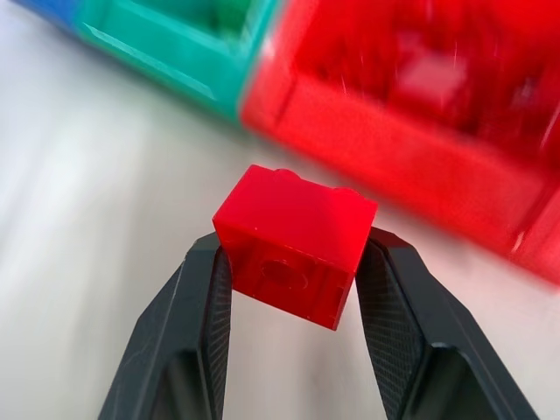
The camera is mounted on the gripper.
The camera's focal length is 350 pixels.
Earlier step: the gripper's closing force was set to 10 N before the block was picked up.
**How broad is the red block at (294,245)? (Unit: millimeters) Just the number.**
34

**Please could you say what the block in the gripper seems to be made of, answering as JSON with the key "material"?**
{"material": "plastic"}

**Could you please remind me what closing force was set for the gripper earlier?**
It was 10 N.

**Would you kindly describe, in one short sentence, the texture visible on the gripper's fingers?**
The fingers have a ribbed texture with fine parallel ridges.

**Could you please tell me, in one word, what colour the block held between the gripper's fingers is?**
Red

